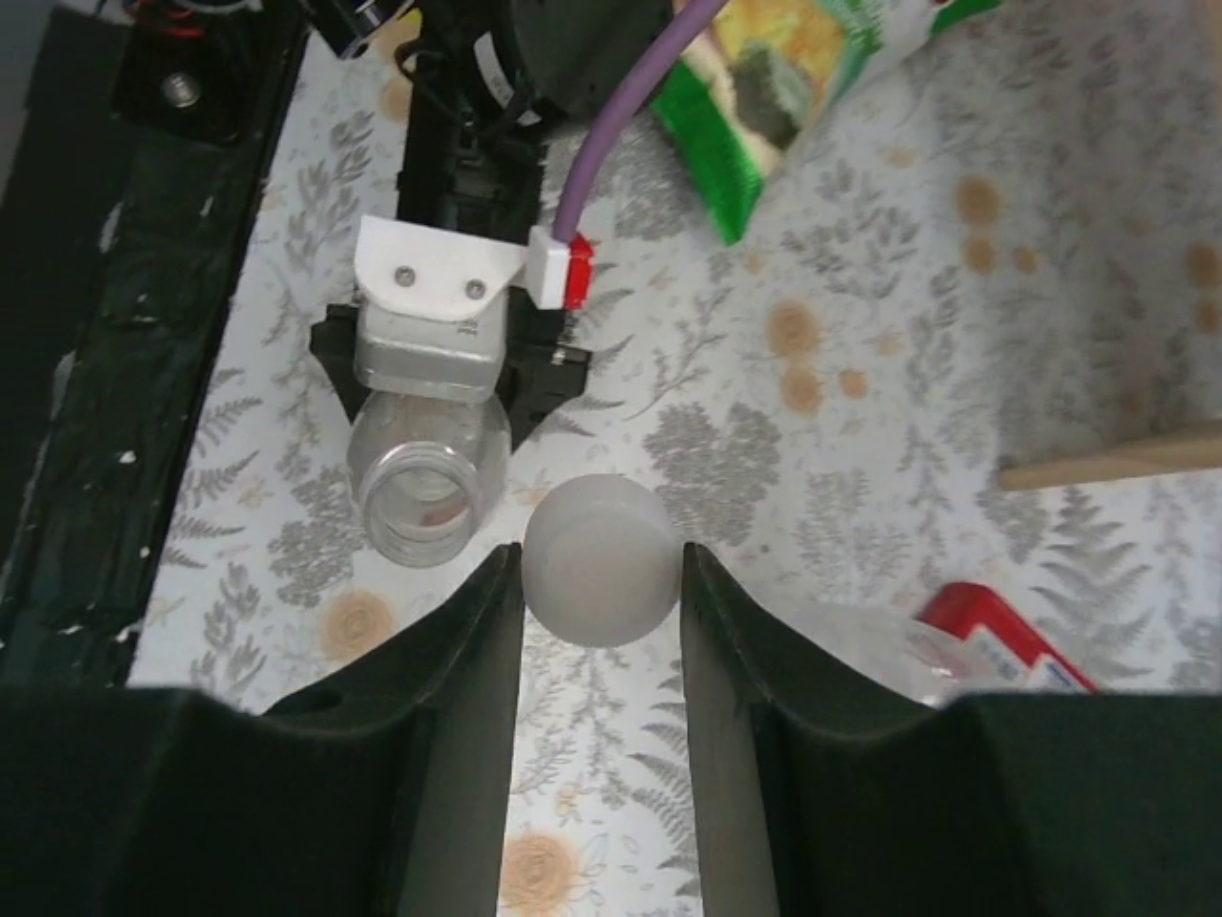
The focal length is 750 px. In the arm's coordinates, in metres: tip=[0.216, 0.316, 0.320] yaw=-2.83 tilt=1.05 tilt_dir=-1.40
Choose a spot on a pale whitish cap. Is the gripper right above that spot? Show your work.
Pale whitish cap: at (604, 549)
Where the gripper would land: (599, 564)
Error right in the image ≈ 0.001 m
Error up in the image ≈ 0.003 m
Image right, in the arm's axes = (cos(yaw), sin(yaw)) = (cos(-2.83), sin(-2.83)) = (-0.952, -0.307)
Image up, in the arm's axes = (-sin(yaw), cos(yaw)) = (0.307, -0.952)
Move = error right · image right + error up · image up = 0.001 · (-0.952, -0.307) + 0.003 · (0.307, -0.952) = (0.000, -0.003) m
Goal = tip + move = (0.216, 0.316) + (0.000, -0.003) = (0.216, 0.313) m
Length of the move = √(0.000² + (-0.003)²) = 0.003 m
Lined up (within 0.02 m)? 0.003 < 0.02, so yes
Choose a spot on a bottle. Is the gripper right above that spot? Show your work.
Bottle: at (426, 457)
Where the gripper would land: (599, 564)
Error right in the image ≈ -0.035 m
Error up in the image ≈ 0.027 m
Image right, in the arm's axes = (cos(yaw), sin(yaw)) = (cos(-2.83), sin(-2.83)) = (-0.952, -0.307)
Image up, in the arm's axes = (-sin(yaw), cos(yaw)) = (0.307, -0.952)
Move = error right · image right + error up · image up = -0.035 · (-0.952, -0.307) + 0.027 · (0.307, -0.952) = (0.042, -0.015) m
Goal = tip + move = (0.216, 0.316) + (0.042, -0.015) = (0.258, 0.301) m
Length of the move = √(0.042² + (-0.015)²) = 0.045 m
Lined up (within 0.02 m)? 0.045 ≥ 0.02, so no
